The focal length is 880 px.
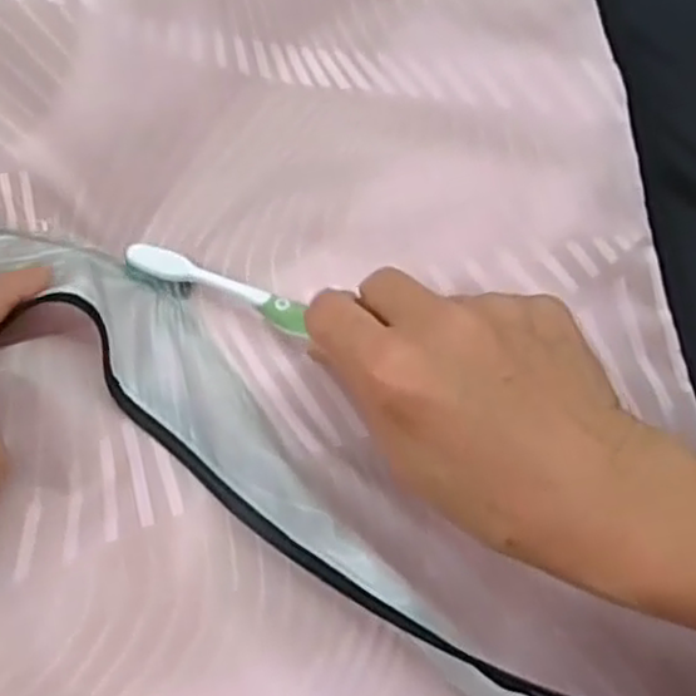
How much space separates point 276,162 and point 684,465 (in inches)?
8.19

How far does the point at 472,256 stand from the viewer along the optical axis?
1.225ft

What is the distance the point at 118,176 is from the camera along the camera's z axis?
0.37 metres

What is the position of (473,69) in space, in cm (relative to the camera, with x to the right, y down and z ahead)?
(5.5, -12.3, 38.2)

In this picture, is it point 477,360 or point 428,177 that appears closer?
point 477,360

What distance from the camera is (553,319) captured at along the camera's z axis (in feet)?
0.99

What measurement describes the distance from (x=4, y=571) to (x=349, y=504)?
13.5cm

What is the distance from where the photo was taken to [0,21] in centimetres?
34.9

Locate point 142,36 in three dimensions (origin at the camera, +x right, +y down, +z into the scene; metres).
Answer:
(-0.089, -0.134, 0.365)

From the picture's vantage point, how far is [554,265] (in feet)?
1.21

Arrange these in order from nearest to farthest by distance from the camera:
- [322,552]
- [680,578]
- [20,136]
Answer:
1. [680,578]
2. [322,552]
3. [20,136]

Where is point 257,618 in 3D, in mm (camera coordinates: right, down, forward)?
(-35, 101, 336)

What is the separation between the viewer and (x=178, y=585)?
0.34 meters

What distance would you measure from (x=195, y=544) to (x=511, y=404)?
0.470 ft

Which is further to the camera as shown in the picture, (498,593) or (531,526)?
(498,593)

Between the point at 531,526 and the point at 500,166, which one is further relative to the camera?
the point at 500,166

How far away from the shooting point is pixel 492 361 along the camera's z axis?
0.28 metres

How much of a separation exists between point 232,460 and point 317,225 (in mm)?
109

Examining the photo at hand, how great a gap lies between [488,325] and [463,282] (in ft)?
0.29

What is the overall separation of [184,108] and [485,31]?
0.14 meters

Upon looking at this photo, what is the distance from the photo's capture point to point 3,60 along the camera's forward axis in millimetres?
353

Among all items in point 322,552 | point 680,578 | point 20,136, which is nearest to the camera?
point 680,578

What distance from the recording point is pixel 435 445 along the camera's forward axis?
279 millimetres
